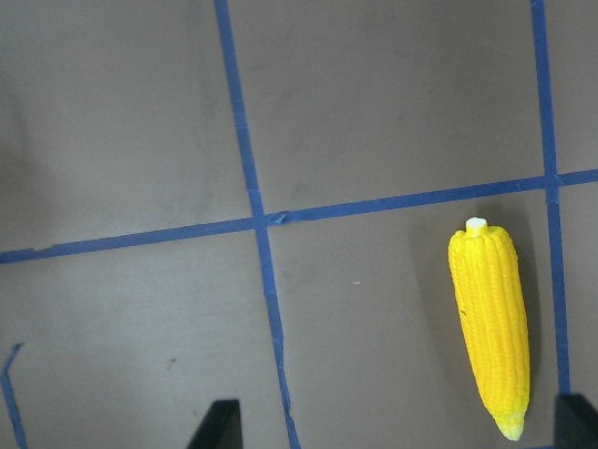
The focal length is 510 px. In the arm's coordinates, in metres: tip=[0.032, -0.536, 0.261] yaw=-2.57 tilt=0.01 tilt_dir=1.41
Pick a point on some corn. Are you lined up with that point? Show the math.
Corn: pixel (493, 317)
Spot straight below the gripper: (377, 257)
Error right in the image ~ 0.084 m
Error up in the image ~ -0.038 m
Image right, in the arm's axes = (cos(yaw), sin(yaw)) = (cos(-2.57), sin(-2.57)) = (-0.841, -0.541)
Image up, in the arm's axes = (-sin(yaw), cos(yaw)) = (0.541, -0.841)
Move = error right * image right + error up * image up = 0.084 * (-0.841, -0.541) + (-0.038) * (0.541, -0.841) = (-0.091, -0.013) m
Goal = tip + move = (0.032, -0.536) + (-0.091, -0.013) = (-0.059, -0.549) m
Length of the move = sqrt((-0.091)**2 + (-0.013)**2) = 0.092 m
Lined up (within 0.02 m)? 0.092 >= 0.02, so no
